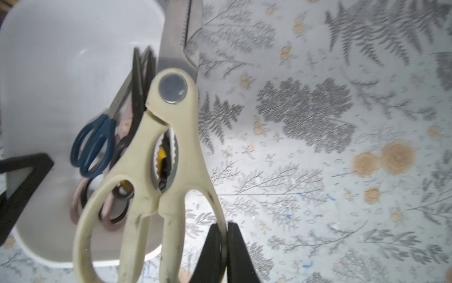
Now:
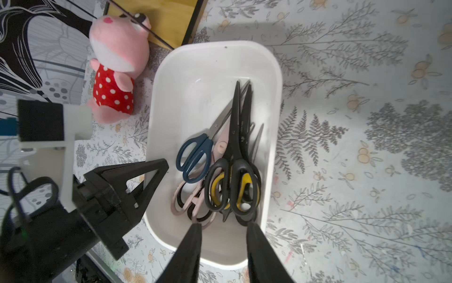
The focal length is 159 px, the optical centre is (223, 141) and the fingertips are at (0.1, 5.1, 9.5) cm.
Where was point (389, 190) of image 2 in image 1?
[278, 154]
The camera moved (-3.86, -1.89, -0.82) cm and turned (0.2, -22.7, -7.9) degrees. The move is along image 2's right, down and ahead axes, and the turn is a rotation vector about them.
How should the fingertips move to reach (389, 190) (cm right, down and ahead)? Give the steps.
Same point in image 1: (278, 154)
Lens distortion: small
Without the rotation = (278, 154) rotated by (-0.2, 22.7, 7.9) degrees = (361, 173)
Shift in x = 361 - 389 = -28 px
Pixels from centre = 361 - 223 = 138 px
Depth = (focal length * move right - pixels from centre * move ahead) / shift = (159 * (-3.86) - 138 * (-0.82)) / (-28) = (-613.74 - (-113.16)) / (-28) = -500.58 / (-28) = 17.9 cm
Right of the camera: about 18.8 cm
Down from the camera: about 5.2 cm
Offset = (right, down, depth) - fingertips = (18.8, 5.2, 17.9) - (0.1, 5.1, 9.5) = (18.7, 0.1, 8.4) cm
Between the fingers? no
